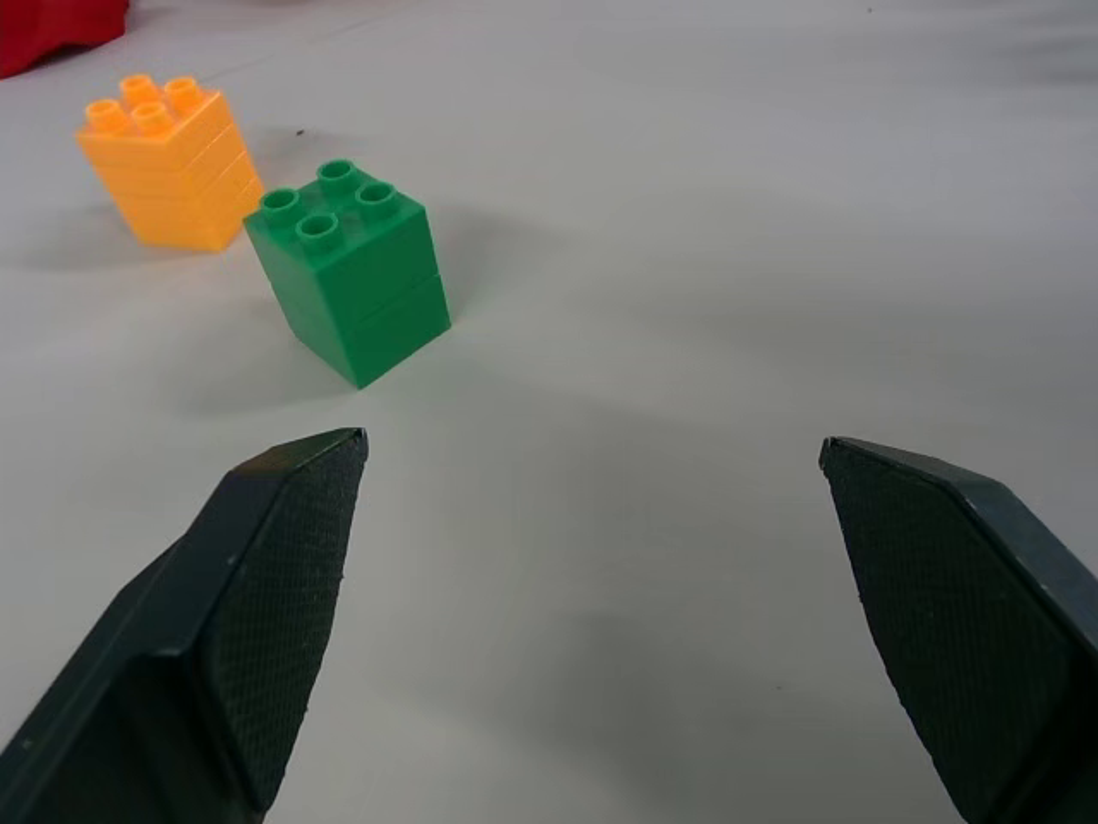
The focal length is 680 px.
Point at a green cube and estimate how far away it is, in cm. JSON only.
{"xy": [345, 249], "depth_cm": 15.5}
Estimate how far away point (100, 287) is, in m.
0.211
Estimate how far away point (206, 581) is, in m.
0.061
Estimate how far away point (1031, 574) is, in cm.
6.1
